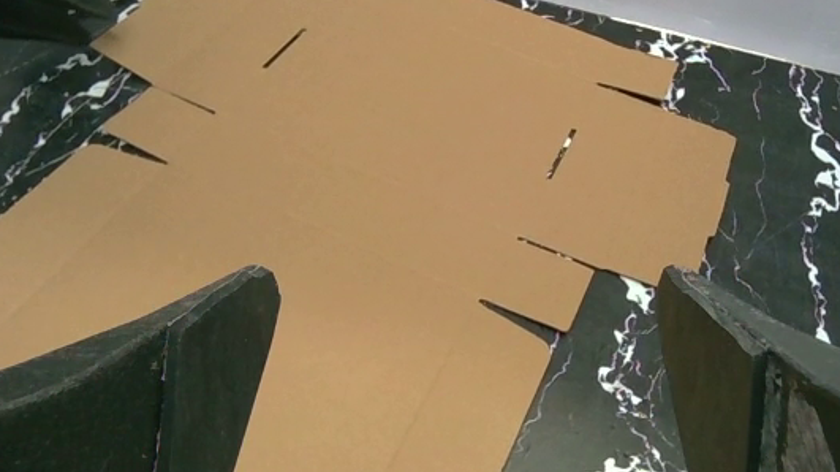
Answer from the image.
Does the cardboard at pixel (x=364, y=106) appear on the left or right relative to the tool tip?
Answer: left
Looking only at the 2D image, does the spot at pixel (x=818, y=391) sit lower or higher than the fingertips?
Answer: lower
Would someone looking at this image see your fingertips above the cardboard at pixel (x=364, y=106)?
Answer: no
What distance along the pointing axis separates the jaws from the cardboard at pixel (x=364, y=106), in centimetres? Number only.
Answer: 33.1
